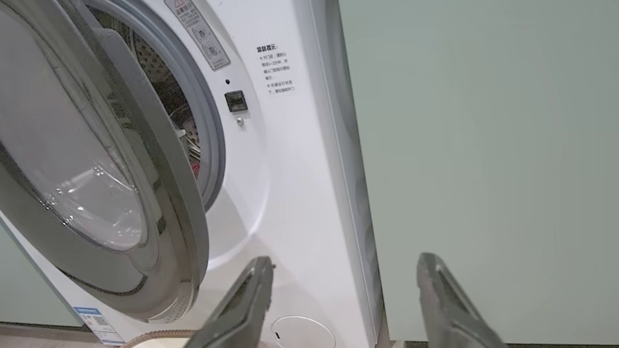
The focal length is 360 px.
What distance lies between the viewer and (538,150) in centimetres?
36.1

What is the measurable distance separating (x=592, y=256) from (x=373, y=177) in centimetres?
28.9

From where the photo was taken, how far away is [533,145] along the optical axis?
360mm

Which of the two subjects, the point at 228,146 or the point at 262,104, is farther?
the point at 228,146

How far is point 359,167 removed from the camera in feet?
1.48

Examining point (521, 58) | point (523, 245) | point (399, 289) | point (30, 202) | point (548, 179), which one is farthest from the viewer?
point (30, 202)

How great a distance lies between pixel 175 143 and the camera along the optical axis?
32.2cm

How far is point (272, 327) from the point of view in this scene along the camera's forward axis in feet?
1.98

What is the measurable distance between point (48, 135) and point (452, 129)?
1.836 feet

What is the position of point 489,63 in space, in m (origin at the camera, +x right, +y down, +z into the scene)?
(0.173, -0.106, 0.338)

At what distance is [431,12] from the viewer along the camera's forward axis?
333 mm

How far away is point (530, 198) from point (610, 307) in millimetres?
218

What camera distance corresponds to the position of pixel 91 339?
87.2 centimetres

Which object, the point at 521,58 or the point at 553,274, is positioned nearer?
the point at 521,58

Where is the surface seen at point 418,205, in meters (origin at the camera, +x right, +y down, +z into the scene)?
(0.132, 0.039, 0.425)

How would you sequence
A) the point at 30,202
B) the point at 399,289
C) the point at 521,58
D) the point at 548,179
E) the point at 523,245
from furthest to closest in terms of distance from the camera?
the point at 30,202
the point at 399,289
the point at 523,245
the point at 548,179
the point at 521,58

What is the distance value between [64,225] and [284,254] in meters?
0.35

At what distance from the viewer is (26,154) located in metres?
0.56

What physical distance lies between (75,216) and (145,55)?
292 mm

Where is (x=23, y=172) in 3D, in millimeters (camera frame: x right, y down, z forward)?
(-426, -1, 560)

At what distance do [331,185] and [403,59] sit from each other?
0.16 meters

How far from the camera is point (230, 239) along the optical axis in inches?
21.35

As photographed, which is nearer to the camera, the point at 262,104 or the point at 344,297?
the point at 262,104
